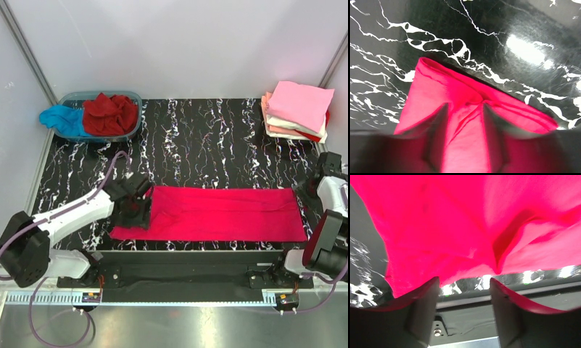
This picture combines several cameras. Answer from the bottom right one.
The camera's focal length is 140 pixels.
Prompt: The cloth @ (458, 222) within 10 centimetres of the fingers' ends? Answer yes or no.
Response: Yes

